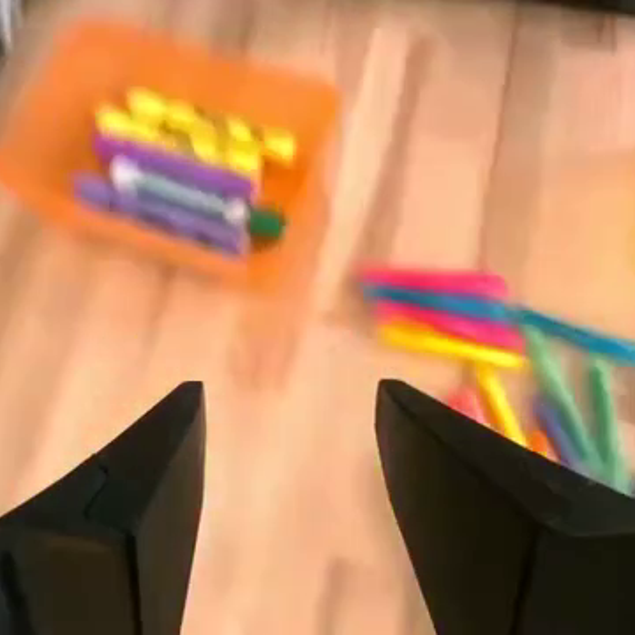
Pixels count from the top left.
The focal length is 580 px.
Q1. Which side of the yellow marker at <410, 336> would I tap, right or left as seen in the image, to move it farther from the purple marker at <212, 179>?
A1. left

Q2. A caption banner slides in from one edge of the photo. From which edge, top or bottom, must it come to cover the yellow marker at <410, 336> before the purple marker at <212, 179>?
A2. bottom

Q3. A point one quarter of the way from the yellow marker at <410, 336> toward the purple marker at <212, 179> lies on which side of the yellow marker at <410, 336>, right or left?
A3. left

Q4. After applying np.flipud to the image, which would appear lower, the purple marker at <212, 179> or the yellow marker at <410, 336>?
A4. the purple marker

